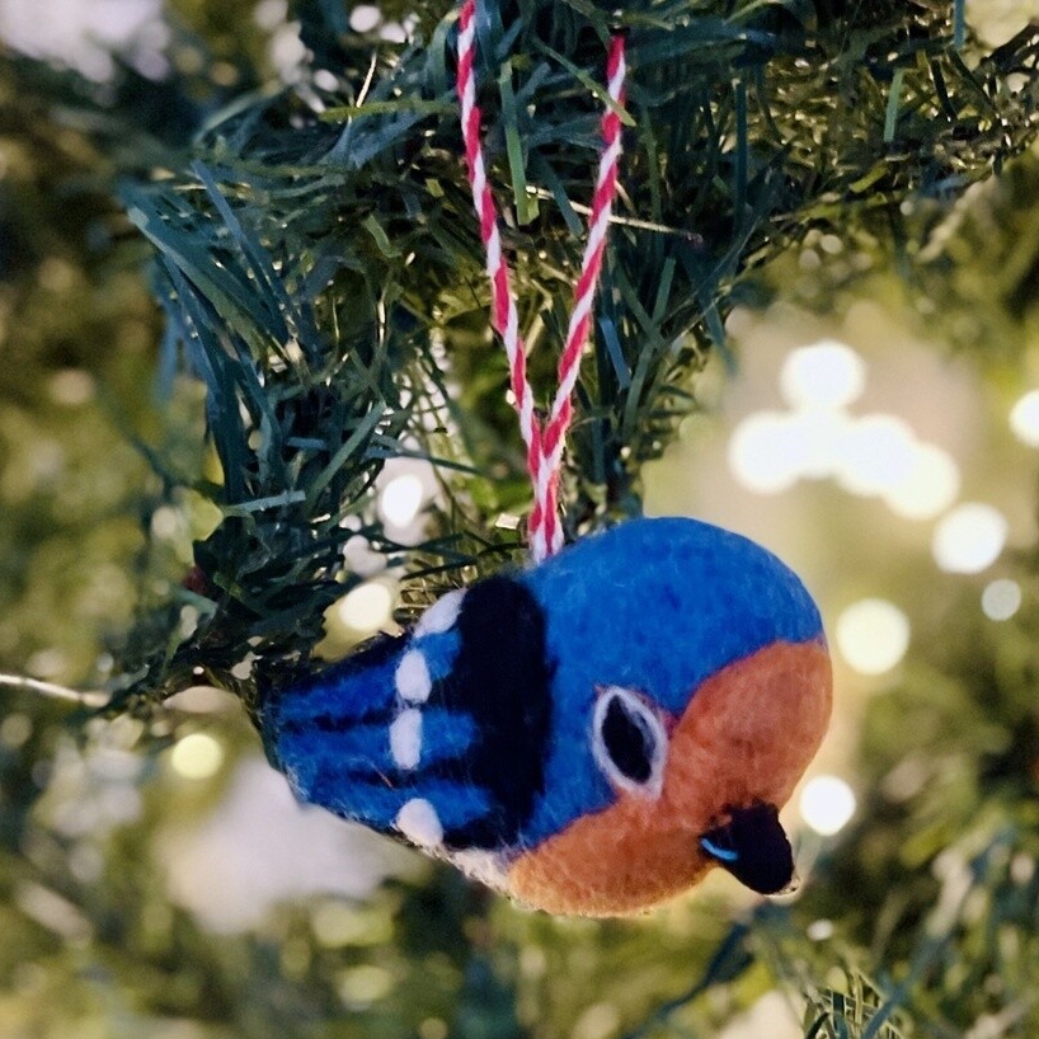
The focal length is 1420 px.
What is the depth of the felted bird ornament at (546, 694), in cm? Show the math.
Edges: (264, 712), (832, 708)
True size: about 9.9 cm
Size in the image = sqrt((832 - 264)^2 + (712 - 708)^2) = 568 px
Depth = focal length * true size / size in the image = 1420 * 9.9 / 568 = 24.8 cm
